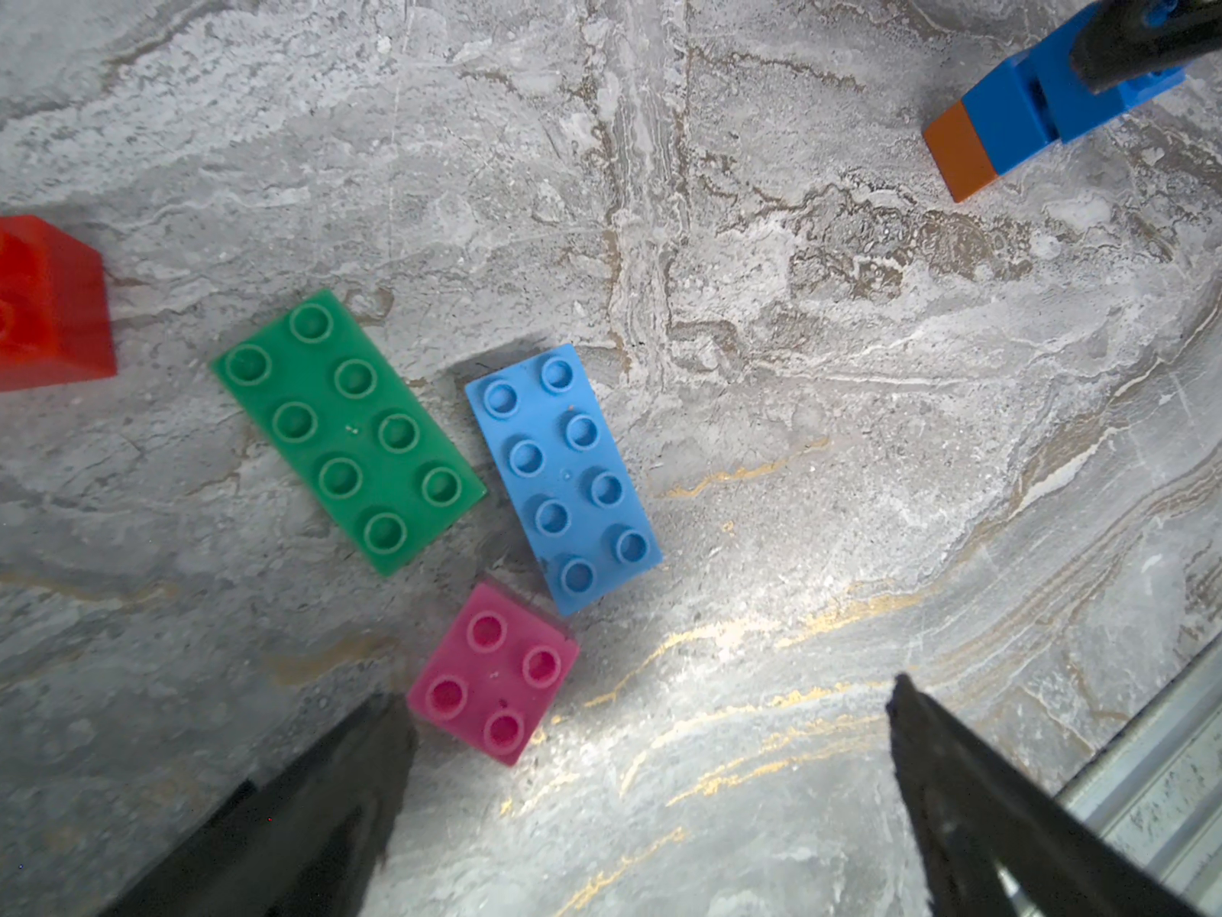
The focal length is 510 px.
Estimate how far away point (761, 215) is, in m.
0.186
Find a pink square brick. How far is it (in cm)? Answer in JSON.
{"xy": [487, 685], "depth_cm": 12.9}
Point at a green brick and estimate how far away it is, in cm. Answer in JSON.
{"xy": [308, 377], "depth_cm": 12.4}
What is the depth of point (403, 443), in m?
0.129
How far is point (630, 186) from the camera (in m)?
0.174
